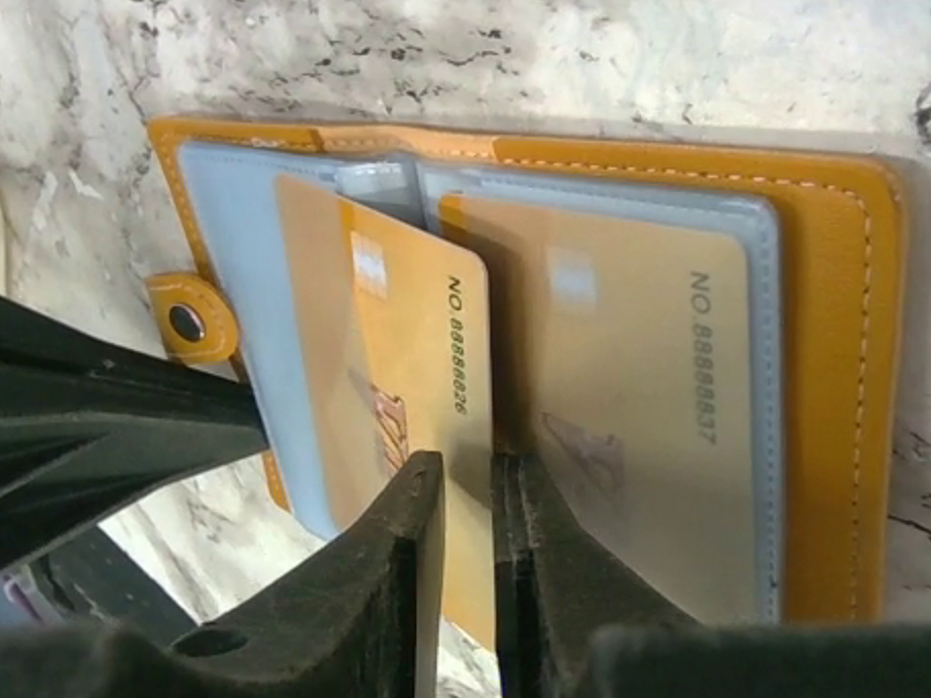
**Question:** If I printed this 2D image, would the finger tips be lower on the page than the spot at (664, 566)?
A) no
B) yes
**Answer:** A

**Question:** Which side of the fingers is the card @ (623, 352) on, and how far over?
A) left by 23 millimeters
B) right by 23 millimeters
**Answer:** B

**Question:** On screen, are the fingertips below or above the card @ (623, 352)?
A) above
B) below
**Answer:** B

